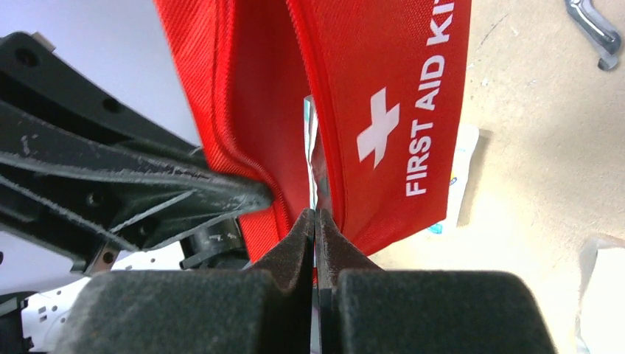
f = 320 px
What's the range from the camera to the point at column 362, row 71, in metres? about 0.125 m
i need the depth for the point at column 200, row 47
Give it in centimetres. about 11.0 cm
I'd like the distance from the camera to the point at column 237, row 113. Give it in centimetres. about 12.4 cm
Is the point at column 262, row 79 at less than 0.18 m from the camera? yes
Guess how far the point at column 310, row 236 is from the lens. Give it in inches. about 4.3 in
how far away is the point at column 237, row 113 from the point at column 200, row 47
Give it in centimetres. about 2.6 cm
